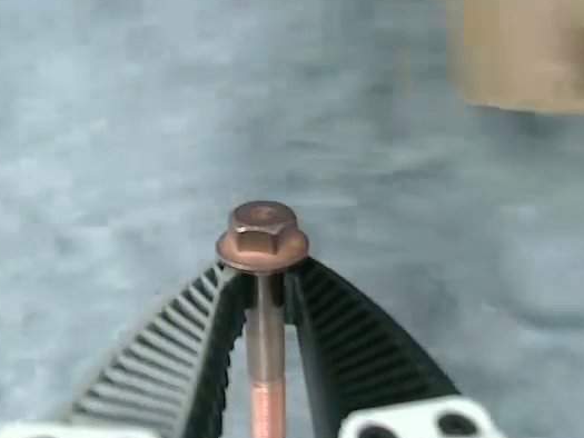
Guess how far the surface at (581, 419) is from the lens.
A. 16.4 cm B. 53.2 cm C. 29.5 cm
A
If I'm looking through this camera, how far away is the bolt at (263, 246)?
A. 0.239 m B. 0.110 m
B
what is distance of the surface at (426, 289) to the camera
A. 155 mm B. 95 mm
A
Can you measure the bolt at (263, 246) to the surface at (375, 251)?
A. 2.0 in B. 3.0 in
A
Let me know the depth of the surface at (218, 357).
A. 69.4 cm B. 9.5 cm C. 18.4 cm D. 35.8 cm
B
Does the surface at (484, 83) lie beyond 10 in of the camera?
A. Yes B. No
B
